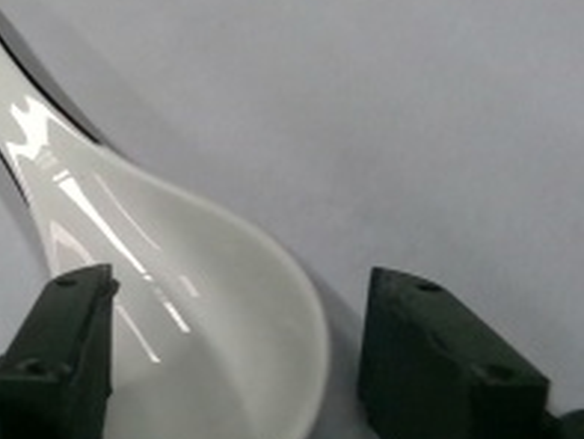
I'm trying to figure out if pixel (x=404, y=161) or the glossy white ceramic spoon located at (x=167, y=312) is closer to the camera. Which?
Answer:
the glossy white ceramic spoon located at (x=167, y=312)
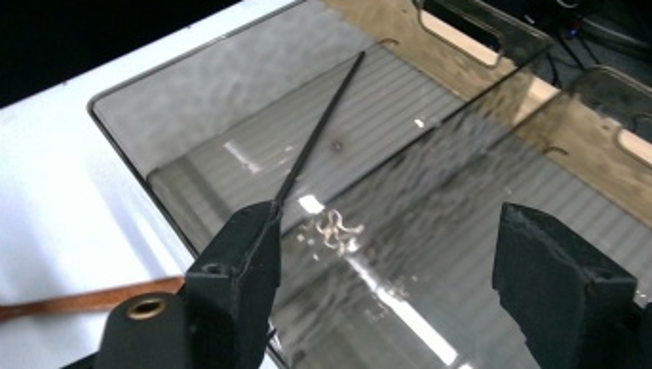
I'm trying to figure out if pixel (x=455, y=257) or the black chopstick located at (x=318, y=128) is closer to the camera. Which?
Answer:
pixel (x=455, y=257)
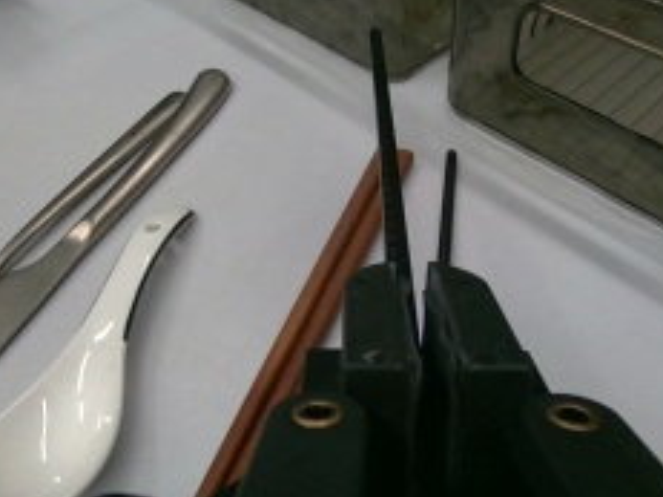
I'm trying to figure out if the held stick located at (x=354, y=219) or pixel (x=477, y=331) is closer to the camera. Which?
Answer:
pixel (x=477, y=331)
